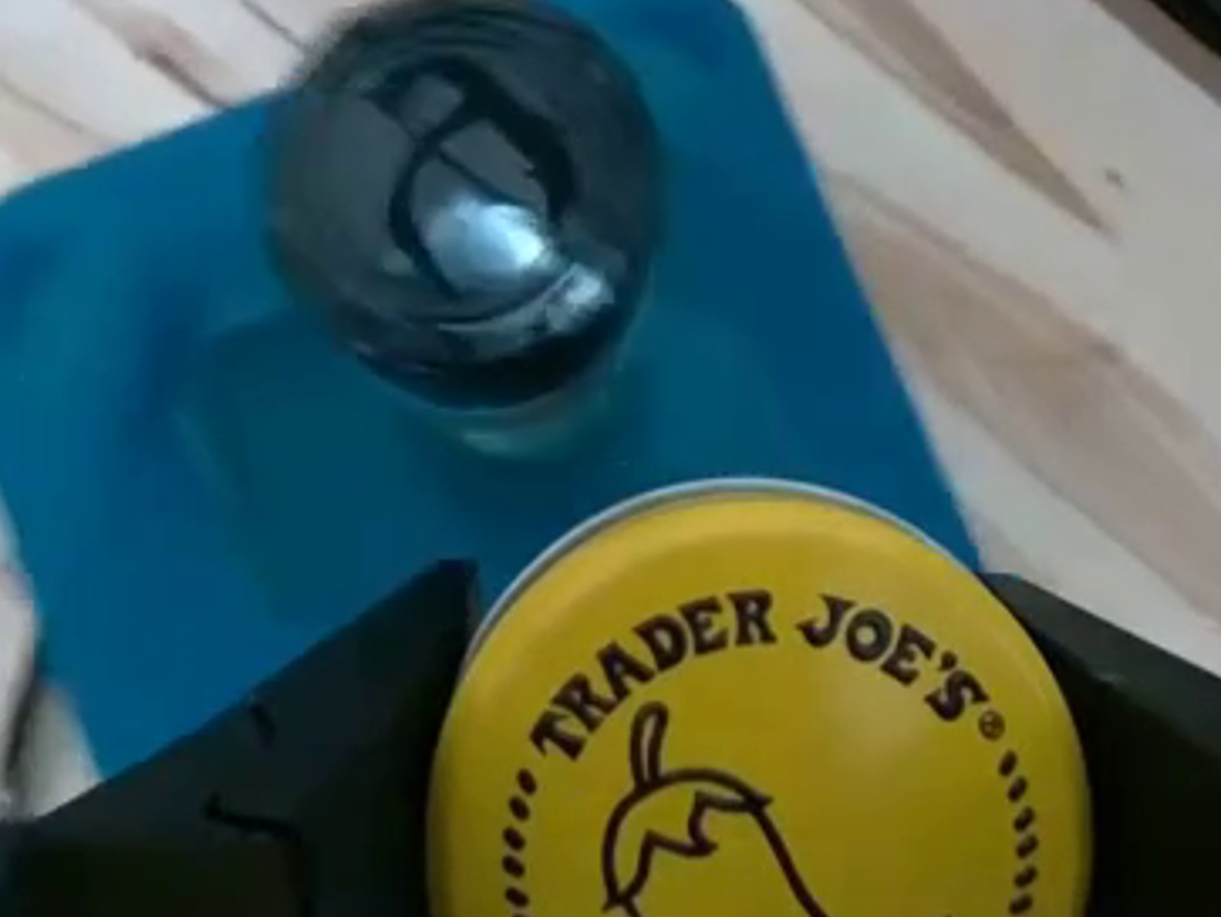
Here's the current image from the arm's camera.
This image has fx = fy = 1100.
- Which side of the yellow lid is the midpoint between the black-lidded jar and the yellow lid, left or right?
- left
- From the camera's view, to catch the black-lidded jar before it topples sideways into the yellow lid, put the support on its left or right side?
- right
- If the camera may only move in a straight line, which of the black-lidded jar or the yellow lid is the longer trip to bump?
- the black-lidded jar
